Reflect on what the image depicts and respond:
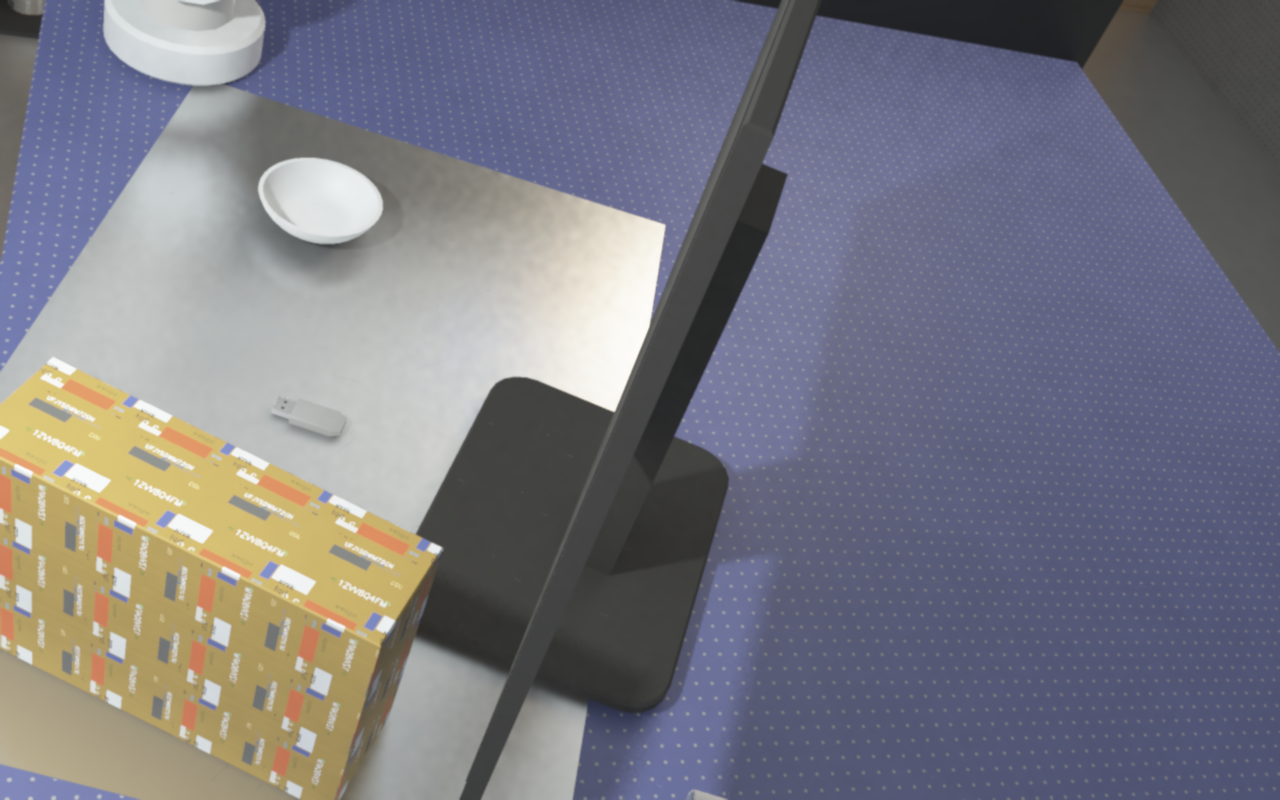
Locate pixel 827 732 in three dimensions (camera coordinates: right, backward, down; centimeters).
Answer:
(11.0, -81.5, 19.5)

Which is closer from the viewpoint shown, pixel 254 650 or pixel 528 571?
pixel 254 650

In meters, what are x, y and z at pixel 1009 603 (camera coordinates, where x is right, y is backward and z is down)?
(0.249, -0.934, 0.137)

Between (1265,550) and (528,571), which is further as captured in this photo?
(1265,550)

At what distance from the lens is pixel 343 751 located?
647 mm

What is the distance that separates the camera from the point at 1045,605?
0.943m

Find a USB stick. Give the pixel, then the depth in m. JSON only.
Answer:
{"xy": [310, 416], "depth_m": 0.854}

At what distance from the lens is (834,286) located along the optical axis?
1.128 meters

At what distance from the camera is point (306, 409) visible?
2.810ft

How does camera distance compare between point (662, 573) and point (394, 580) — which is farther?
point (662, 573)

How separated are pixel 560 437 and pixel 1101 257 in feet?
2.082

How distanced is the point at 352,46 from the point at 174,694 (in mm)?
660

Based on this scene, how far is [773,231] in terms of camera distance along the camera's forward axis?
3.793ft

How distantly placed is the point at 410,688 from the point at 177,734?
0.123 metres

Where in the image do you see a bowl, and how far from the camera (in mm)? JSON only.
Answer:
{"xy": [320, 200], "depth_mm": 1003}

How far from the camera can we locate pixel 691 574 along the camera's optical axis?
85.3 cm

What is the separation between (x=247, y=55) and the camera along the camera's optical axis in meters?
1.068

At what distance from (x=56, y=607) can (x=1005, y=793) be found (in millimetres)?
537

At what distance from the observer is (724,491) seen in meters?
0.912
